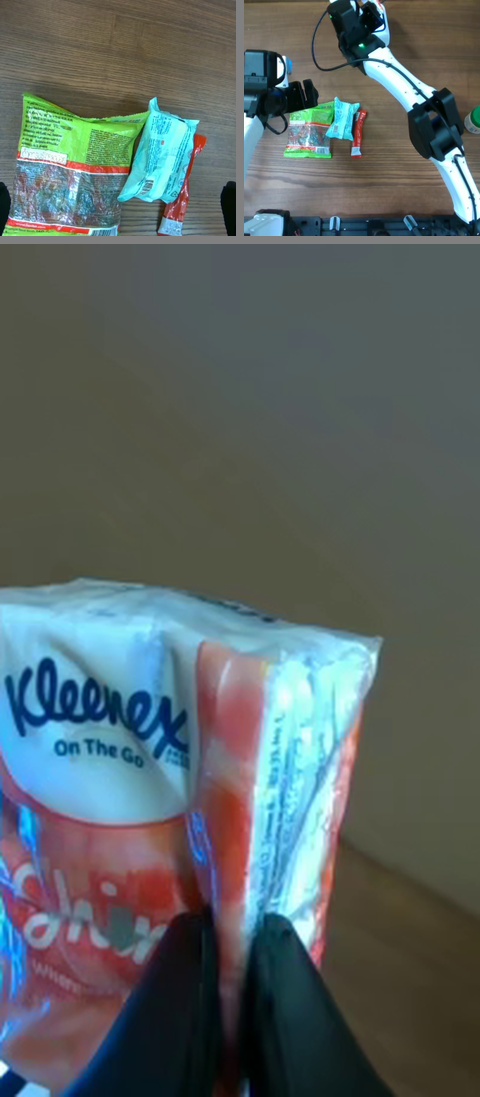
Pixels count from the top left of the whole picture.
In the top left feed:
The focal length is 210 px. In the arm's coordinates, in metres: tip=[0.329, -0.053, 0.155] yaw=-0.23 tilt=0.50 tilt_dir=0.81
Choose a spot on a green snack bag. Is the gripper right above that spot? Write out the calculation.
Green snack bag: at (70, 171)
Where the gripper would land: (81, 145)
Offset right in the image: about -0.012 m
Offset up in the image: about -0.028 m
Image right, in the arm's axes = (cos(yaw), sin(yaw)) = (cos(-0.23), sin(-0.23)) = (0.974, -0.228)
Image up, in the arm's axes = (-sin(yaw), cos(yaw)) = (0.228, 0.974)
Move = offset right * image right + offset up * image up = -0.012 * (0.974, -0.228) + (-0.028) * (0.228, 0.974) = (-0.018, -0.025) m
New position = tip + move = (0.329, -0.053) + (-0.018, -0.025) = (0.311, -0.078) m
Distance to move = sqrt((-0.018)^2 + (-0.025)^2) = 0.031 m
Lined up (within 0.02 m)? 0.031 >= 0.02, so no
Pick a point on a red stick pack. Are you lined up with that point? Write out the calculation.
Red stick pack: at (181, 200)
Where the gripper would land: (81, 145)
Offset right in the image: about 0.134 m
Offset up in the image: about -0.082 m
Image right, in the arm's axes = (cos(yaw), sin(yaw)) = (cos(-0.23), sin(-0.23)) = (0.974, -0.228)
Image up, in the arm's axes = (-sin(yaw), cos(yaw)) = (0.228, 0.974)
Move = offset right * image right + offset up * image up = 0.134 * (0.974, -0.228) + (-0.082) * (0.228, 0.974) = (0.112, -0.110) m
New position = tip + move = (0.329, -0.053) + (0.112, -0.110) = (0.441, -0.163) m
Distance to move = sqrt(0.112^2 + (-0.110)^2) = 0.157 m
Lined up (within 0.02 m)? 0.157 >= 0.02, so no
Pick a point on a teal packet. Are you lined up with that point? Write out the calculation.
Teal packet: at (161, 157)
Where the gripper would land: (81, 145)
Offset right in the image: about 0.092 m
Offset up in the image: about -0.017 m
Image right, in the arm's axes = (cos(yaw), sin(yaw)) = (cos(-0.23), sin(-0.23)) = (0.974, -0.228)
Image up, in the arm's axes = (-sin(yaw), cos(yaw)) = (0.228, 0.974)
Move = offset right * image right + offset up * image up = 0.092 * (0.974, -0.228) + (-0.017) * (0.228, 0.974) = (0.086, -0.038) m
New position = tip + move = (0.329, -0.053) + (0.086, -0.038) = (0.415, -0.091) m
Distance to move = sqrt(0.086^2 + (-0.038)^2) = 0.094 m
Lined up (within 0.02 m)? 0.094 >= 0.02, so no
